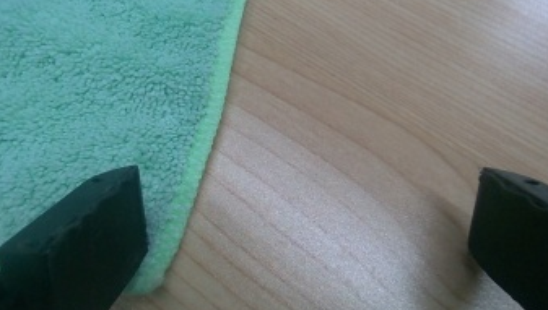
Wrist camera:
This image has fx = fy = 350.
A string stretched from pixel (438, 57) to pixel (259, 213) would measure 9cm.
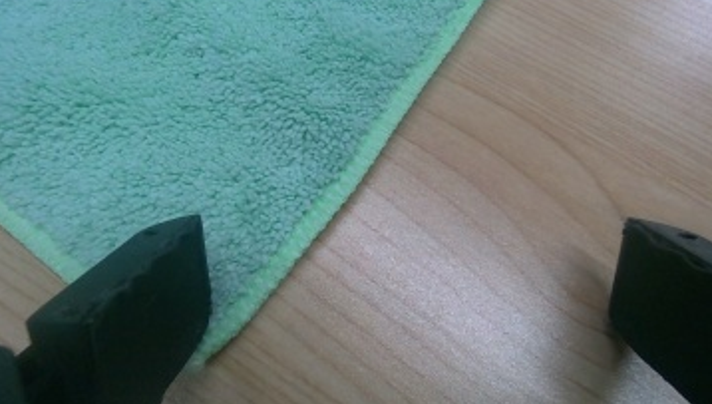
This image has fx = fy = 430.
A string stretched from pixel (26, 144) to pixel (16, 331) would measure 4cm.
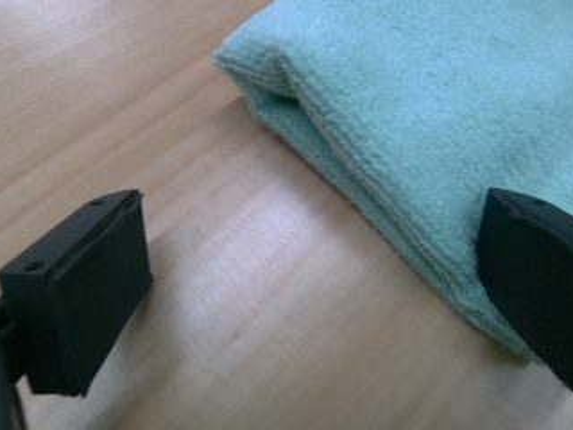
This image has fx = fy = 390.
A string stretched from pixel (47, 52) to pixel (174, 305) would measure 10cm.
